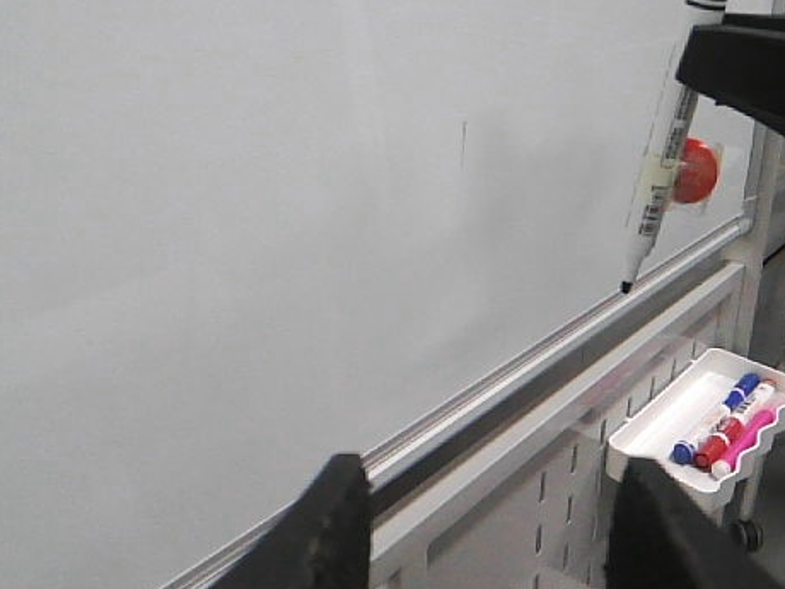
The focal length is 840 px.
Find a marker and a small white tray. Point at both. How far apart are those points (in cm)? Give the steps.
Marker: at (705, 0), depth ≈ 31.1 cm
Small white tray: at (671, 415), depth ≈ 68.2 cm
Gap in the image plane ≈ 22.4 cm
Depth gap = 68.2 − 31.1 = 37.1 cm
Total distance = √(gap in the image plane² + depth gap²) = √(22.4² + 37.1²) = 43.3 cm
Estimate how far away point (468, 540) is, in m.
0.483
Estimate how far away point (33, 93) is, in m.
0.221
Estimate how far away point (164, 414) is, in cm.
28.2
